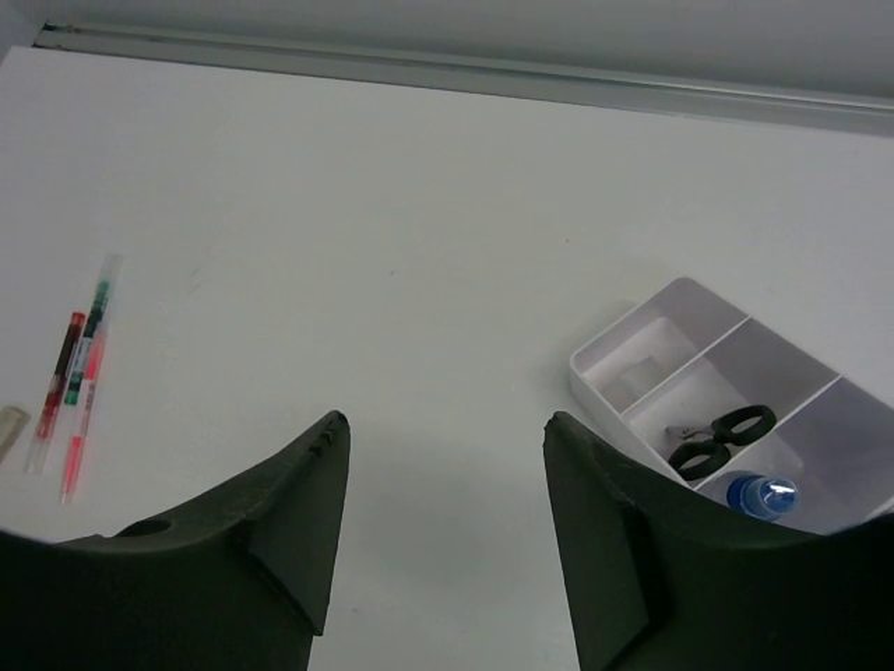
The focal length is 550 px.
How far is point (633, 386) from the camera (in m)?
0.372
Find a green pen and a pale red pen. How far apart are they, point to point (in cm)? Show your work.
Green pen: at (109, 271), depth ≈ 49.7 cm
Pale red pen: at (91, 376), depth ≈ 46.2 cm
Difference in the image plane ≈ 9.3 cm
Depth difference = 49.7 - 46.2 = 3.5 cm
Distance = √(difference in the image plane² + depth difference²) = √(9.3² + 3.5²) = 9.9 cm
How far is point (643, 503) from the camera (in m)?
0.083
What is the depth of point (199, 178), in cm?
51.3
